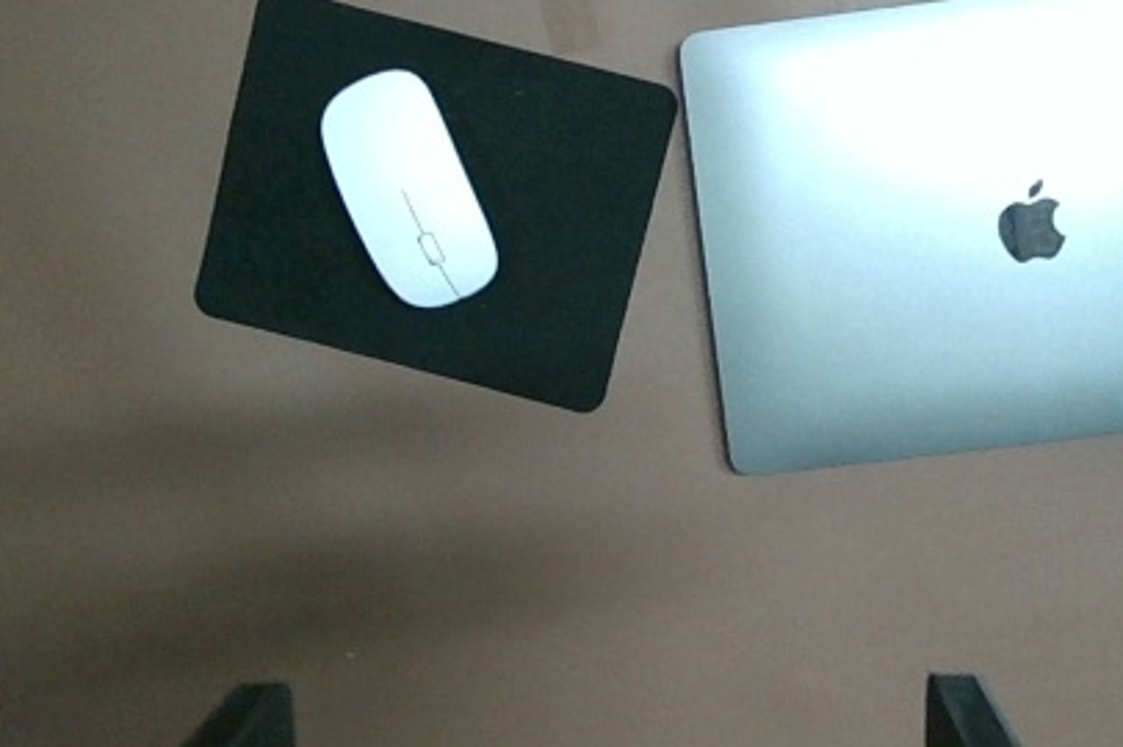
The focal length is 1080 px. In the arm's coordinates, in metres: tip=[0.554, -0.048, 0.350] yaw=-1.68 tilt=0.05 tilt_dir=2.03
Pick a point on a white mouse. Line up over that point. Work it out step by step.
White mouse: pixel (388, 148)
Going straight down, the gripper lands at: (694, 340)
Offset right in the image ≈ -0.138 m
Offset up in the image ≈ 0.094 m
Image right, in the arm's axes = (cos(yaw), sin(yaw)) = (cos(-1.68), sin(-1.68)) = (-0.109, -0.994)
Image up, in the arm's axes = (-sin(yaw), cos(yaw)) = (0.994, -0.109)
Move = offset right · image right + offset up · image up = -0.138 · (-0.109, -0.994) + 0.094 · (0.994, -0.109) = (0.108, 0.127) m
Goal = tip + move = (0.554, -0.048) + (0.108, 0.127) = (0.662, 0.079) m
Length of the move = √(0.108² + 0.127²) = 0.167 m
Lined up before moving (within 0.02 m)? 0.167 ≥ 0.02, so no
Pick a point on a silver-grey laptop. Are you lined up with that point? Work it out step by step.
Silver-grey laptop: pixel (1041, 214)
Going straight down, the gripper lands at: (694, 340)
Offset right in the image ≈ 0.164 m
Offset up in the image ≈ 0.058 m
Image right, in the arm's axes = (cos(yaw), sin(yaw)) = (cos(-1.68), sin(-1.68)) = (-0.109, -0.994)
Image up, in the arm's axes = (-sin(yaw), cos(yaw)) = (0.994, -0.109)
Move = offset right · image right + offset up · image up = 0.164 · (-0.109, -0.994) + 0.058 · (0.994, -0.109) = (0.040, -0.169) m
Goal = tip + move = (0.554, -0.048) + (0.040, -0.169) = (0.594, -0.217) m
Length of the move = √(0.040² + (-0.169)²) = 0.174 m
Lined up (within 0.02 m)? 0.174 ≥ 0.02, so no
